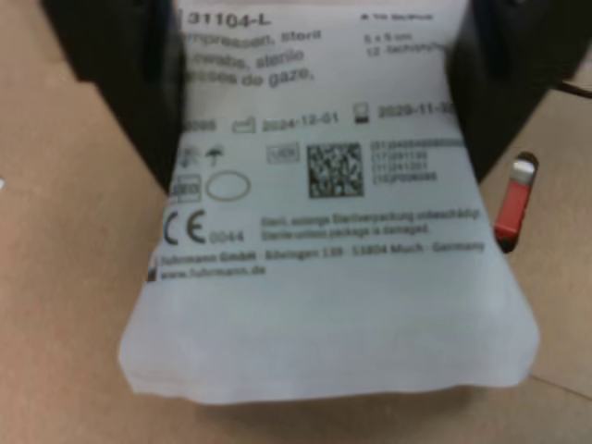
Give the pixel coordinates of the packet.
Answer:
[323, 269]

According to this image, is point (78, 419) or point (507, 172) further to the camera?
point (507, 172)

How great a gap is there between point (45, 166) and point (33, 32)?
4.3cm

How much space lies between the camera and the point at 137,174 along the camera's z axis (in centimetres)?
13.3

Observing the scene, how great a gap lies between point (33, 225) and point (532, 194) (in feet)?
0.363

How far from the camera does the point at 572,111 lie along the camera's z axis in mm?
141

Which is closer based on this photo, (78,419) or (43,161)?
(78,419)

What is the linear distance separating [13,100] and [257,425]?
98 mm

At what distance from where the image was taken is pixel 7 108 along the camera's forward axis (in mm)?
140

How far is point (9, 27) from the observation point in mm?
152

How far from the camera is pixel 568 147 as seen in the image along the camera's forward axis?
0.136 meters

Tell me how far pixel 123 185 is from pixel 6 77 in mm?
46

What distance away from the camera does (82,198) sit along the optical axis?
129 mm

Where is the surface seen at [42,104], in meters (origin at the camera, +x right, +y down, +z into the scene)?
(-0.063, -0.028, 0.141)

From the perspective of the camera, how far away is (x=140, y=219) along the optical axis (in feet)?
0.418

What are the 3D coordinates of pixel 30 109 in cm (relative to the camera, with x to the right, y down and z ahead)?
(-6.5, -2.7, 14.0)

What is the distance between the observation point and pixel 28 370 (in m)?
0.112
